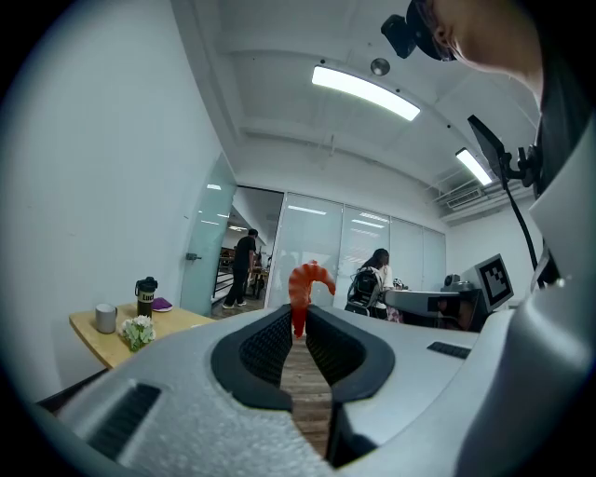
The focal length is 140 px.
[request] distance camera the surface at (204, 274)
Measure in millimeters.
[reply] 1687 mm or so.
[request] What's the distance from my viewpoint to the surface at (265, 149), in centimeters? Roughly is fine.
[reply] 252 cm, roughly.
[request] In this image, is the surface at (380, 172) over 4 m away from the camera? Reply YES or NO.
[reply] NO
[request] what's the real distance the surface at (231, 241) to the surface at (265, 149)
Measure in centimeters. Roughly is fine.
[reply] Looks like 273 cm.
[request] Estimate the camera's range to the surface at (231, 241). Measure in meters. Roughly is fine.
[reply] Somewhere near 3.96 m.
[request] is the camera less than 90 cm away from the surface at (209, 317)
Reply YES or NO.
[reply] NO
